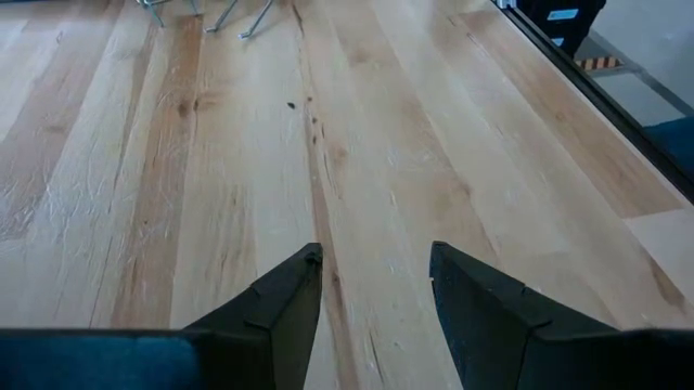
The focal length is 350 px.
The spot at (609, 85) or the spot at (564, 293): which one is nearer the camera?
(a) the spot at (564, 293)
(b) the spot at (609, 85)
a
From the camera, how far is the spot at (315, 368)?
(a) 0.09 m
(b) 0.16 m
b
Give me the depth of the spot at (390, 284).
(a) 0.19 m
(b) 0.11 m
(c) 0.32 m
a
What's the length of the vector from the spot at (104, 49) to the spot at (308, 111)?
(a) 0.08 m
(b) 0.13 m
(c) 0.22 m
c
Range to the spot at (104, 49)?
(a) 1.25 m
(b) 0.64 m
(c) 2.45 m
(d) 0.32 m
d
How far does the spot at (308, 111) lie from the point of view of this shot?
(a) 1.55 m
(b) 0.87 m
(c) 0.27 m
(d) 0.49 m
c
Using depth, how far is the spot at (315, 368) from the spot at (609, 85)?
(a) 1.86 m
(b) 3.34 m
a
